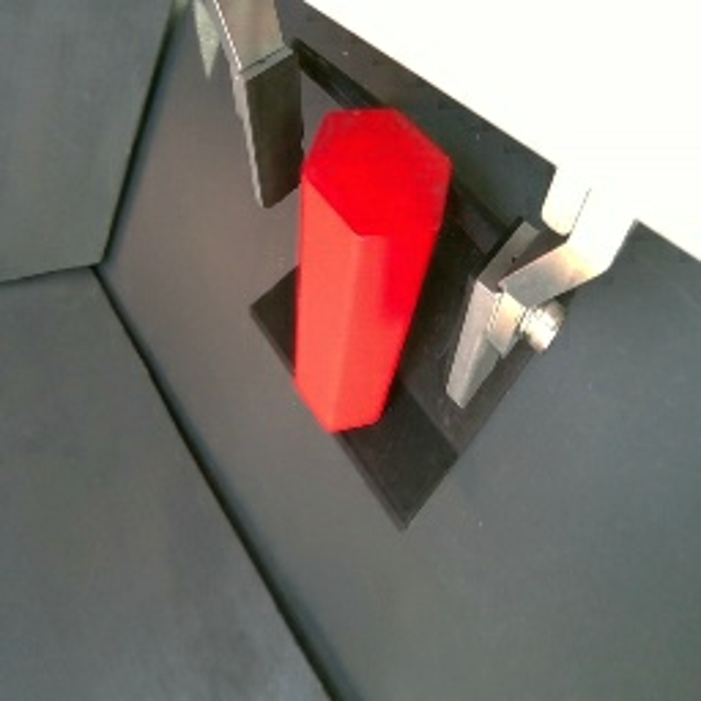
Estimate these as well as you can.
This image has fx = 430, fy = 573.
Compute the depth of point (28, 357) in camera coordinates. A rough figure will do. about 34 cm
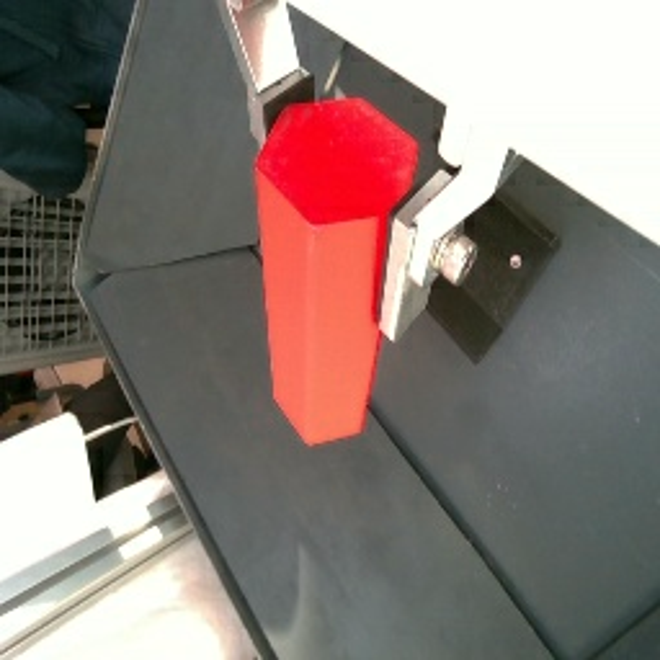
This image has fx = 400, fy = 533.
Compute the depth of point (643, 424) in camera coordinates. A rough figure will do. about 33 cm
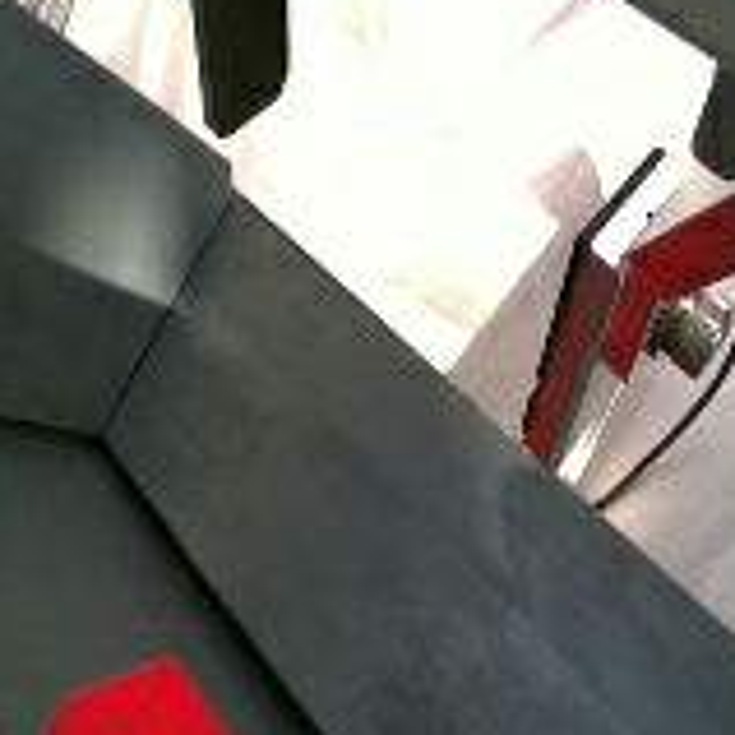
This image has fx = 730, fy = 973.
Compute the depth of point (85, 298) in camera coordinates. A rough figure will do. about 47 cm
